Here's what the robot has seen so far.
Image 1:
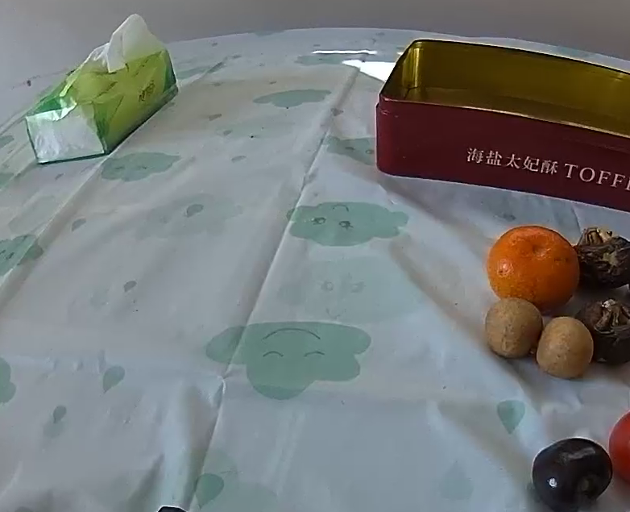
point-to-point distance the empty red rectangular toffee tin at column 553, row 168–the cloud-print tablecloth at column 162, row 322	24 centimeters
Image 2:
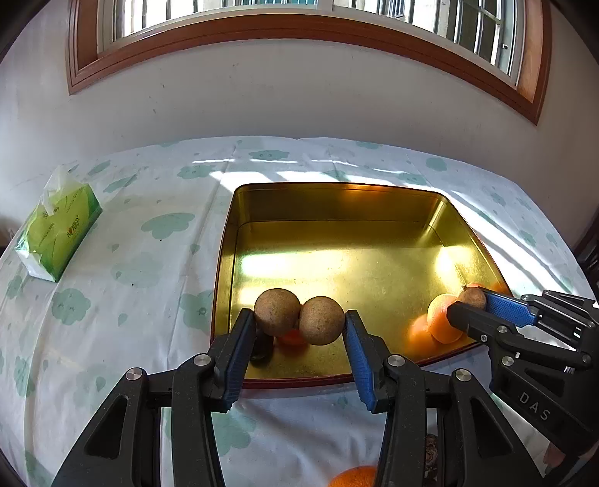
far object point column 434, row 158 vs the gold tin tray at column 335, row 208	point column 434, row 158
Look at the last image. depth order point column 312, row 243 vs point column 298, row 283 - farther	point column 312, row 243
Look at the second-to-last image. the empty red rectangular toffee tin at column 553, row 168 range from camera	28 centimeters
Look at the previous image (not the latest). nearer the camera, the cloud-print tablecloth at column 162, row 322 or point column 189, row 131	the cloud-print tablecloth at column 162, row 322
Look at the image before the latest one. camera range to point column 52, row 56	89 centimeters
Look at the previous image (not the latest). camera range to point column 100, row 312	24 centimeters
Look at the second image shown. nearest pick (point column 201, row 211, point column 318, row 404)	point column 318, row 404
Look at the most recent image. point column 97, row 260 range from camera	20 centimeters
